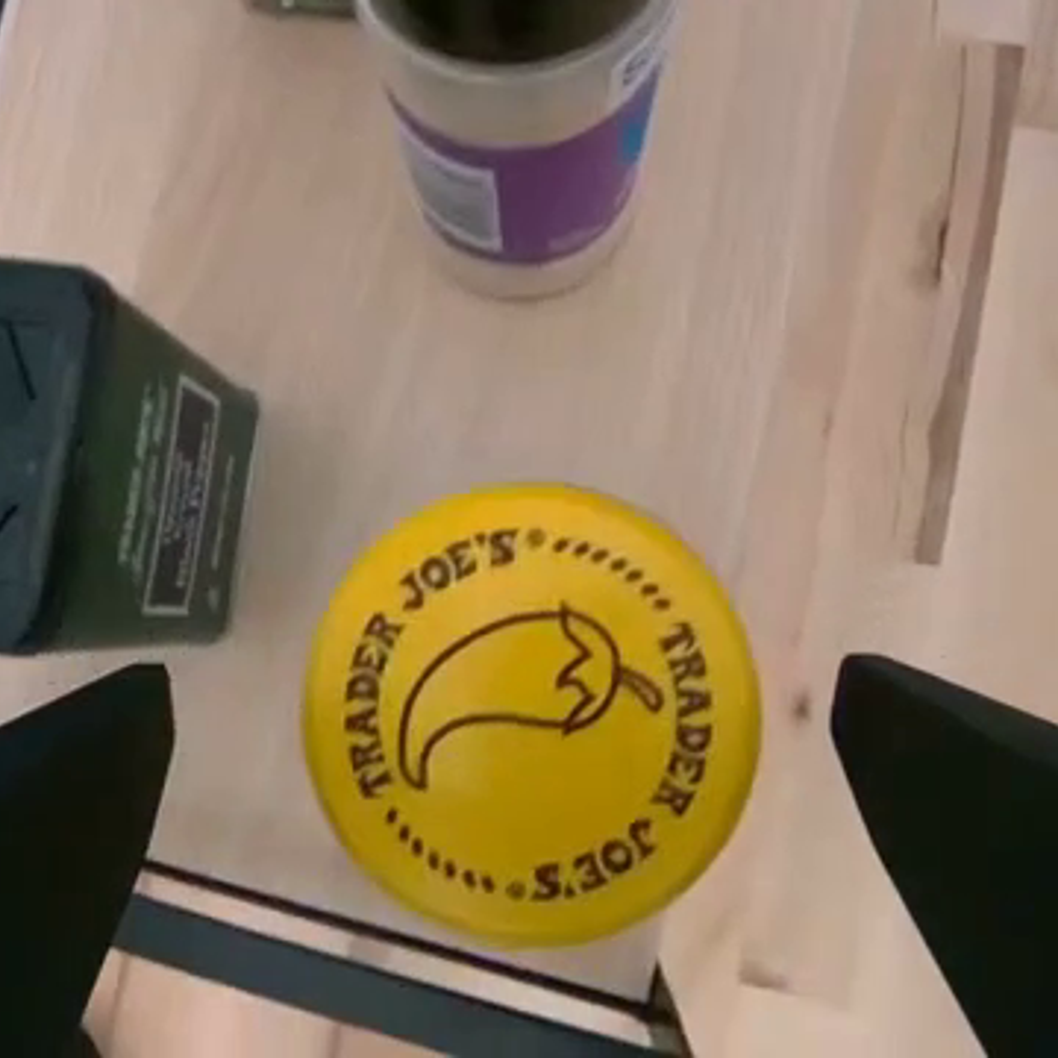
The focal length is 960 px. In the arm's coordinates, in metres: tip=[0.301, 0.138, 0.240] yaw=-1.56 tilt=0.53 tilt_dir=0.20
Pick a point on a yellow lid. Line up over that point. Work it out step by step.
Yellow lid: pixel (536, 724)
Spot straight below the gripper: (519, 704)
Offset right in the image ~ 0.002 m
Offset up in the image ~ -0.002 m
Image right, in the arm's axes = (cos(yaw), sin(yaw)) = (cos(-1.56), sin(-1.56)) = (0.011, -1.000)
Image up, in the arm's axes = (-sin(yaw), cos(yaw)) = (1.000, 0.011)
Move = offset right * image right + offset up * image up = 0.002 * (0.011, -1.000) + (-0.002) * (1.000, 0.011) = (-0.002, -0.002) m
New position = tip + move = (0.301, 0.138) + (-0.002, -0.002) = (0.299, 0.136) m
Length of the move = sqrt((-0.002)**2 + (-0.002)**2) = 0.003 m
Lined up before moving (within 0.02 m)? 0.003 < 0.02, so yes
